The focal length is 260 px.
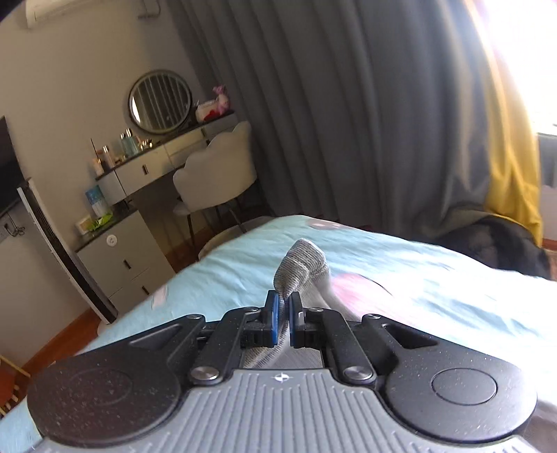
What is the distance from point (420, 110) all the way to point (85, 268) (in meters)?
1.655

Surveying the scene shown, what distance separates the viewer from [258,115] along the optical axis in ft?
4.197

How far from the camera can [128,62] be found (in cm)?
116.4

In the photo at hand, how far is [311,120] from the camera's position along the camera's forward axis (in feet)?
3.508

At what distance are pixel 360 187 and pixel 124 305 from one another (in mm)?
1268

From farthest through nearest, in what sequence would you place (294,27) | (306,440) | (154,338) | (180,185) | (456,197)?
(180,185)
(294,27)
(456,197)
(154,338)
(306,440)

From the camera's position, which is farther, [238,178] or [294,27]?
[238,178]

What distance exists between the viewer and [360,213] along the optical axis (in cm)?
110.9

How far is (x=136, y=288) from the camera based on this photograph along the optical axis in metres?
1.163

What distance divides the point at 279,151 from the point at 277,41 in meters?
0.590

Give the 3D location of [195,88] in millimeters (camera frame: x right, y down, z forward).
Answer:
(-581, -987, 1485)

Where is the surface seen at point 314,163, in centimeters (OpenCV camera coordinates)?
(15.1, -33.5, 118.4)

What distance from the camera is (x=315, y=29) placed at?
766 millimetres

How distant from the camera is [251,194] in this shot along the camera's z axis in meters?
1.631

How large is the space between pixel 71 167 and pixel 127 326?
132.6 cm

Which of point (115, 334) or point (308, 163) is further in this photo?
point (308, 163)

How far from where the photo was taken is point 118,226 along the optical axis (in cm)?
106.4

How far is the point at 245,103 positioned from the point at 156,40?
884mm

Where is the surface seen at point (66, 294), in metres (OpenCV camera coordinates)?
(-1.356, 0.370, 1.197)

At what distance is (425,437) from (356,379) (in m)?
0.024

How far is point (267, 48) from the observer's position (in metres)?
0.998

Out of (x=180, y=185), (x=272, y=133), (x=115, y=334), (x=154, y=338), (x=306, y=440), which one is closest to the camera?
(x=306, y=440)

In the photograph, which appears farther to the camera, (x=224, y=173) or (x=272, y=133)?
(x=272, y=133)
